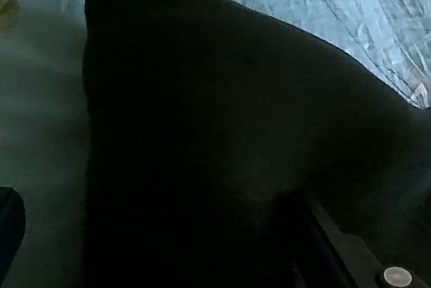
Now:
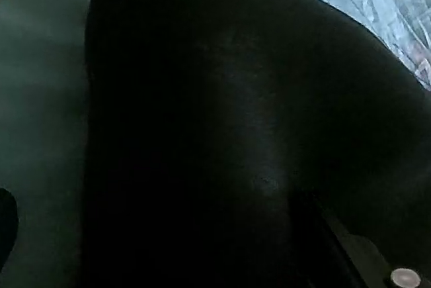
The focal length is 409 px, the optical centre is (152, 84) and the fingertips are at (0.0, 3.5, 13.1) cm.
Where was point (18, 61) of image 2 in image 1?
[24, 92]
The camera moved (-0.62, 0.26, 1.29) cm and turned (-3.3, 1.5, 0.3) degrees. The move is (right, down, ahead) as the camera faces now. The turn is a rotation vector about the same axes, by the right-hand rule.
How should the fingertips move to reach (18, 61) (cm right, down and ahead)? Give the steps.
Same point in image 1: (24, 92)
Lens distortion: small
Corrected for the turn = (24, 92) rotated by (3.3, -1.5, -0.3) degrees = (12, 69)
Disparity in y = 69 − 61 = 8 px, too small to triangulate
Estimated depth ≈ 14.3 cm
Right of the camera ≈ -4.9 cm
Down from the camera ≈ -0.8 cm
Offset = (right, down, depth) − fingertips = (-4.9, -0.8, 14.3) − (0.0, 3.5, 13.1) = (-4.9, -4.3, 1.2) cm
Would the fingertips close on that exact spot? no
